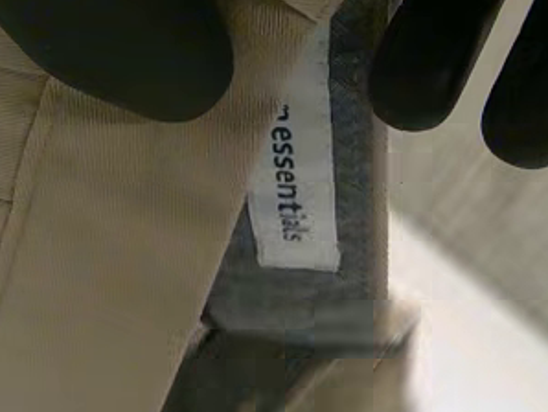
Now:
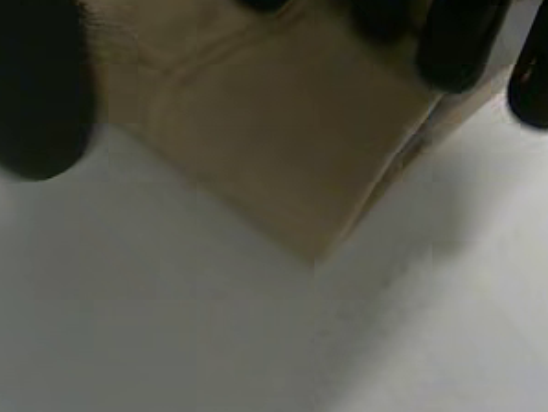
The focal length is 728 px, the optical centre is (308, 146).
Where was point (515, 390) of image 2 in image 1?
out of view
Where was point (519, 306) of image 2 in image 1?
out of view
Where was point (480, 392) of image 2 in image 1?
out of view
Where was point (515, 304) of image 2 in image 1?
out of view
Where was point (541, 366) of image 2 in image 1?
out of view
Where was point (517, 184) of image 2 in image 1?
out of view
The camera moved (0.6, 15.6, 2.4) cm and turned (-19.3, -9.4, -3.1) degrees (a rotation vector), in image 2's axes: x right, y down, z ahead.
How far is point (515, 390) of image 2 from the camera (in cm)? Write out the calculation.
Same point in image 1: out of view, so can't triangulate
Depth by eye ≈ 14.2 cm
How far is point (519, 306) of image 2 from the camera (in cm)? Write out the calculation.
Same point in image 1: out of view, so can't triangulate
Depth by eye ≈ 15.8 cm
